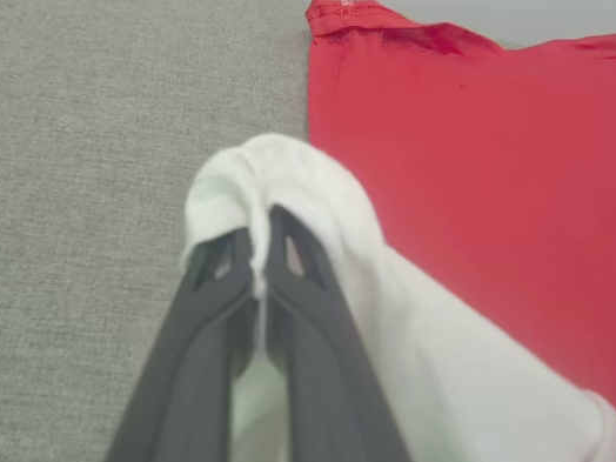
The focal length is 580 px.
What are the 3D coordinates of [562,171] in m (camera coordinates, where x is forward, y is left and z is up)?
(0.305, -0.132, 0.032)

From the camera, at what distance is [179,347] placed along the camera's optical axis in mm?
71

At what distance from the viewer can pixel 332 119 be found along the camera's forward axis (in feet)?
0.939

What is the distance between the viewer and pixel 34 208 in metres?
0.205

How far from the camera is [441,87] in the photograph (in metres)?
0.336

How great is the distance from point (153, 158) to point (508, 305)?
15.5 centimetres

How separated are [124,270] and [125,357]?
0.032 m

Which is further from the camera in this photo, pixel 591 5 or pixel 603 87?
pixel 591 5

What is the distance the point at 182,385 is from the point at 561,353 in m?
0.192

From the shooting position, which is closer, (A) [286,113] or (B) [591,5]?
(A) [286,113]

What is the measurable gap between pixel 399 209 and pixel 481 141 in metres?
0.085

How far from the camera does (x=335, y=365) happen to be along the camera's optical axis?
70mm

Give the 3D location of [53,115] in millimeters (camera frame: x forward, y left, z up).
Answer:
(240, 111, 50)

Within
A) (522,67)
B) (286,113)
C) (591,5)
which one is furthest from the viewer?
(591,5)

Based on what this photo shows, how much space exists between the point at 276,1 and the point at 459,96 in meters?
0.144

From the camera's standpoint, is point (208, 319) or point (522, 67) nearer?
point (208, 319)

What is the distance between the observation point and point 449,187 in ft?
0.902

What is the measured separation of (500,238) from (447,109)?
0.094 meters

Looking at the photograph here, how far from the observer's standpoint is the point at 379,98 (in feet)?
1.028

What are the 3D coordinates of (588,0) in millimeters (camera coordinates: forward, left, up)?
(593, -296, 243)

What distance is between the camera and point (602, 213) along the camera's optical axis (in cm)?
28.7

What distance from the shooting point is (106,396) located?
0.172 m

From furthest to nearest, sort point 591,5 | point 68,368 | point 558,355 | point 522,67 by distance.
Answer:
point 591,5 > point 522,67 > point 558,355 > point 68,368
